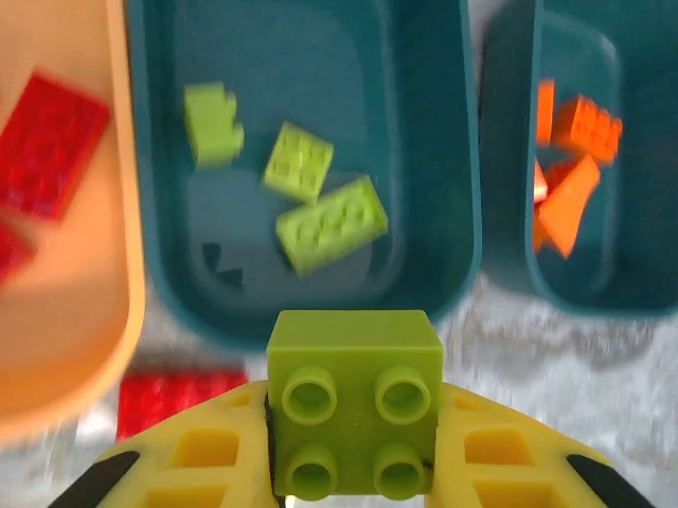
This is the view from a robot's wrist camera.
(1) Along the viewing direction, how far away is the point at (x=464, y=138)?
[1] 0.224 m
[2] 0.355 m
Solution: 1
(2) Tell me which of the point at (x=337, y=30) and the point at (x=362, y=430) is more distant from the lens.
[1] the point at (x=362, y=430)
[2] the point at (x=337, y=30)
Solution: 2
(3) dist the point at (x=368, y=430) to the point at (x=289, y=249)?
[1] 0.171 m
[2] 0.319 m
Solution: 1
(4) Less than 0.3 m between the lens and the point at (x=289, y=249)?
[1] Yes
[2] No
Solution: 1
(5) Determine the distance from the point at (x=337, y=30) to the point at (x=362, y=430).
[1] 0.553 m
[2] 0.258 m
[3] 0.120 m
[4] 1.185 m
Solution: 2
(6) Given the point at (x=61, y=470) and the point at (x=368, y=430), return the one farther from the camera.
[1] the point at (x=368, y=430)
[2] the point at (x=61, y=470)
Solution: 2
(7) How far away does the point at (x=144, y=126) sit from the point where this was shot?
[1] 0.523 m
[2] 0.294 m
[3] 0.166 m
[4] 0.929 m
Solution: 3
